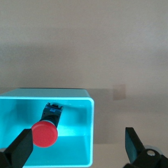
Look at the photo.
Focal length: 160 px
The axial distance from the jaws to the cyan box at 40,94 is 72 mm.
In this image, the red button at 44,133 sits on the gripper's left.
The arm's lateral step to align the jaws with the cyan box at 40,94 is 64 mm to the left.
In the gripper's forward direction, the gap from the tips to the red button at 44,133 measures 41 mm.
